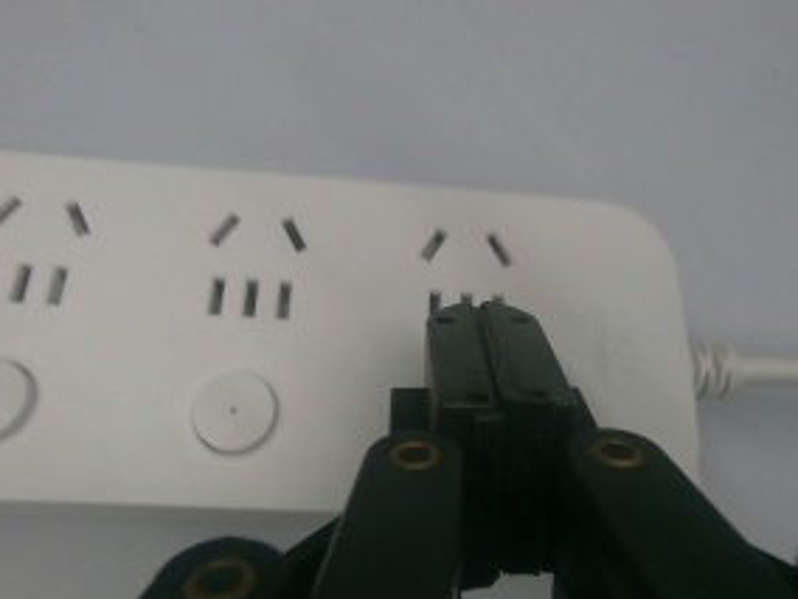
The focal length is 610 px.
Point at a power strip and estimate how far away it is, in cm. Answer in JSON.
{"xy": [119, 333], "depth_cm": 11.1}
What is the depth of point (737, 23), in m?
0.202
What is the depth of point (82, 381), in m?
0.108
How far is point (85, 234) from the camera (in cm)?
11.8
